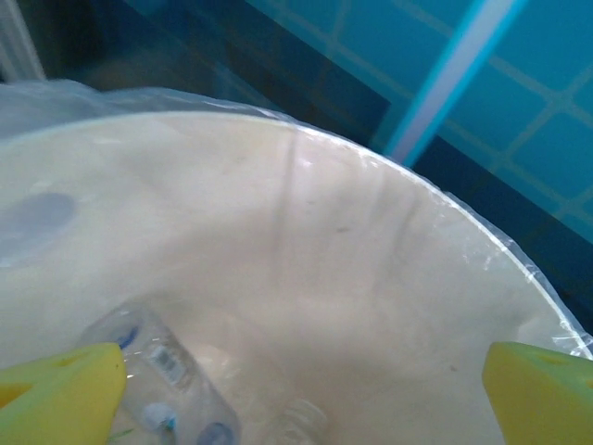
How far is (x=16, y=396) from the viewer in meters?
0.070

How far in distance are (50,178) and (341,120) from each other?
156mm

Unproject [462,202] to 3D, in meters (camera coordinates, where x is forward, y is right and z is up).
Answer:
(0.201, 0.092, 0.013)

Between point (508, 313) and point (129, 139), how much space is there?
0.170 metres

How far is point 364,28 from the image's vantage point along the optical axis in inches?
7.08

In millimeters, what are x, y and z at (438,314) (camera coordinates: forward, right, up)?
(177, 69, -43)

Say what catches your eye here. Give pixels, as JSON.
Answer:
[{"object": "clear bottle", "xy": [157, 380]}]

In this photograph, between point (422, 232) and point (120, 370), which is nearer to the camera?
point (120, 370)

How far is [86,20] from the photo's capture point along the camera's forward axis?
1.148ft

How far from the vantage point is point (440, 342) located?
18.3cm

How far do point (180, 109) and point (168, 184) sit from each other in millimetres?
35

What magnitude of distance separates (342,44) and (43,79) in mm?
505

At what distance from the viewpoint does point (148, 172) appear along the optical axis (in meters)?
0.156

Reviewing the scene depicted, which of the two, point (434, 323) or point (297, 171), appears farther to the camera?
point (434, 323)

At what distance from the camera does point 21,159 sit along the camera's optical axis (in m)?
0.129

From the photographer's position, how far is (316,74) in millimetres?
215

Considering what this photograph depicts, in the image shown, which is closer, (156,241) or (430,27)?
(430,27)

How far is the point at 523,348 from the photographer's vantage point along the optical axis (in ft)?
0.273
